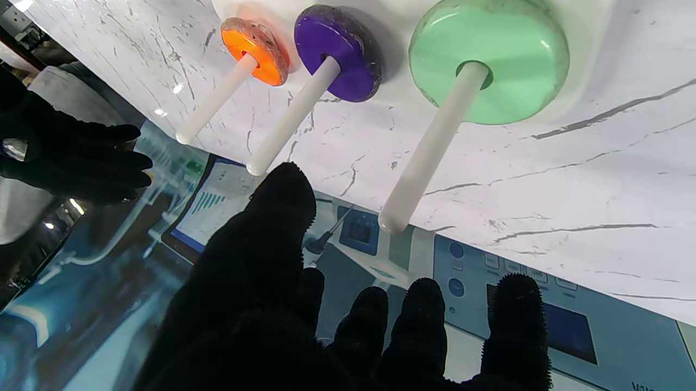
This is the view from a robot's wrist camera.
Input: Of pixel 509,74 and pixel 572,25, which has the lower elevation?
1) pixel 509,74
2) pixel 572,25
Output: 2
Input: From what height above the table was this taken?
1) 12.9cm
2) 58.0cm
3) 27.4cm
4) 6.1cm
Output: 1
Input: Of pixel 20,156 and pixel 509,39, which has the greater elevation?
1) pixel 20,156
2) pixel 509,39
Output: 1
